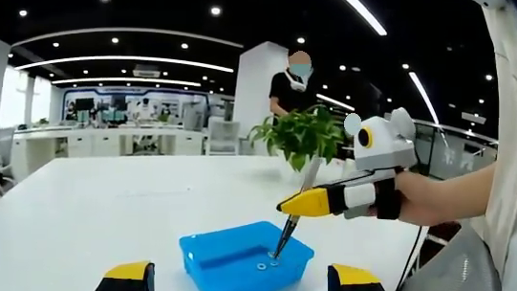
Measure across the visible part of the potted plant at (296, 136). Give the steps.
Real span ≈ 23.1 cm
Endpoints: (291, 112), (304, 168)
Span in pixels = √((304 - 291)² + (168 - 112)²) = 57 px
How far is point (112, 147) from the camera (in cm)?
218.1
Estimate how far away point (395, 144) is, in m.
0.178
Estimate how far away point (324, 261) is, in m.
0.322
